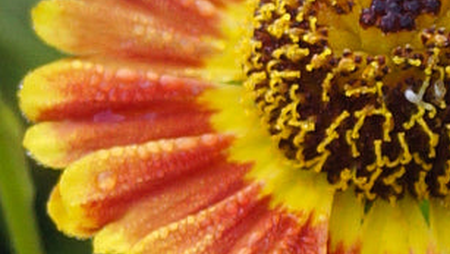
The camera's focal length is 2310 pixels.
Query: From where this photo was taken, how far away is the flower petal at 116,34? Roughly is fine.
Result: 16 cm
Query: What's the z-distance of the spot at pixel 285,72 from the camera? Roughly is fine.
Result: 15 cm
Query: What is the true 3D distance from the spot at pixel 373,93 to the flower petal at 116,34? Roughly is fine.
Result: 2 cm
